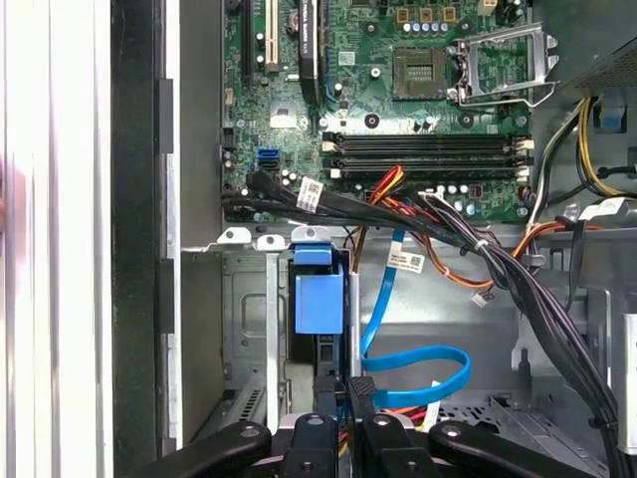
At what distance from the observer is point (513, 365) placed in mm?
269

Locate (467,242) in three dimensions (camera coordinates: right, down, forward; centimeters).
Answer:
(9.7, -0.1, 25.2)

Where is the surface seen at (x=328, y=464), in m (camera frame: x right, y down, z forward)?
(0.003, 0.050, 0.089)

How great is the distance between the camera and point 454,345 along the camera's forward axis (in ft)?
1.077

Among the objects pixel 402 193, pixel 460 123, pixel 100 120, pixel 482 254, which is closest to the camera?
pixel 482 254

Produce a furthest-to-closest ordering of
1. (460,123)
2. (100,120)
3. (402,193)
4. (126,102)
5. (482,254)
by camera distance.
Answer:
1. (100,120)
2. (460,123)
3. (402,193)
4. (482,254)
5. (126,102)

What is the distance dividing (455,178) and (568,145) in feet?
0.320

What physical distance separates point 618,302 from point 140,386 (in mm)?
247

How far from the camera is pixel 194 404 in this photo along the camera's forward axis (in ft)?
0.760

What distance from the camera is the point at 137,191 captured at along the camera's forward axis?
161 millimetres

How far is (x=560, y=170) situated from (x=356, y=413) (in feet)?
0.939

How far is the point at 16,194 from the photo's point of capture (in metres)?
0.342

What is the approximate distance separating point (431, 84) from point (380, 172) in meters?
0.085

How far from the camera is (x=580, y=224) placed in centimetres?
23.9

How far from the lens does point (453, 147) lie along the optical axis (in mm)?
305

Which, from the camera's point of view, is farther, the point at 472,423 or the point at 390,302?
the point at 390,302

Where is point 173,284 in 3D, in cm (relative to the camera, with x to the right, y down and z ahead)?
(-6.0, 1.7, 16.6)

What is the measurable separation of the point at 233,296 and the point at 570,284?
241 millimetres

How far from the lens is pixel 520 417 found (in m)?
0.294

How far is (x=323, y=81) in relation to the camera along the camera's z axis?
291mm

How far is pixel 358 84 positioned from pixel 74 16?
10.11 inches

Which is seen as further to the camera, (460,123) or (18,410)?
(18,410)

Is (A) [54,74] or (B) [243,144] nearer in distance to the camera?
(B) [243,144]
